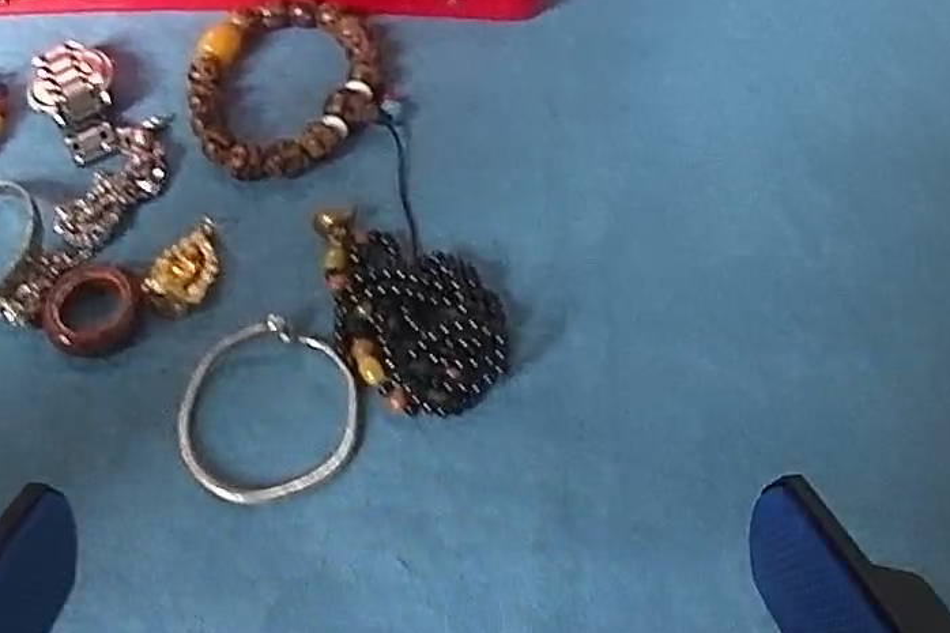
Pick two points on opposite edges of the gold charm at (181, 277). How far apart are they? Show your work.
Real size ≈ 2.4 cm
Opposite edges: (149, 304), (217, 248)
Size in the image = √((217 − 149)² + (304 − 248)²) = 88 px
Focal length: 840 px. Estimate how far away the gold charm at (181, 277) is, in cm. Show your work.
Depth = focal length × real size / size in the image = 840 × 2.4 / 88 = 22.9 cm
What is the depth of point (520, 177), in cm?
24.6
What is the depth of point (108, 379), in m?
0.209
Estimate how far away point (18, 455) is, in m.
0.195
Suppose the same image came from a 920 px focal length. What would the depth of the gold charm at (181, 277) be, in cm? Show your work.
Depth = focal length × real size / size in the image = 920 × 2.4 / 88 = 25.1 cm
